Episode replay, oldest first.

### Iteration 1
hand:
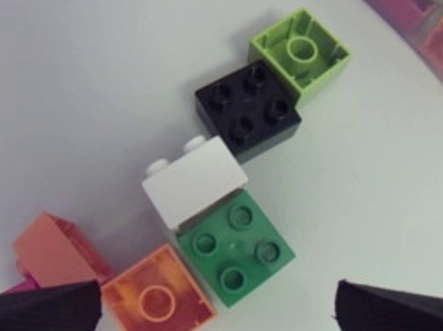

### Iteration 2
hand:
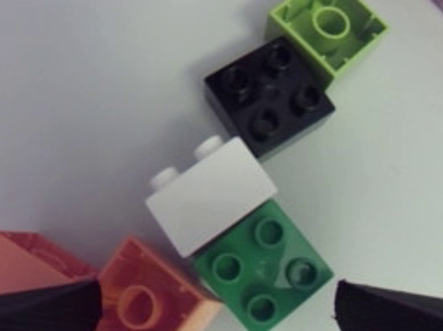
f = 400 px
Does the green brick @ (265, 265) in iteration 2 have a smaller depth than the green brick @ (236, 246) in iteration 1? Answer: yes
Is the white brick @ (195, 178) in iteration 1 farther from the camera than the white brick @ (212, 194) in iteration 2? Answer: yes
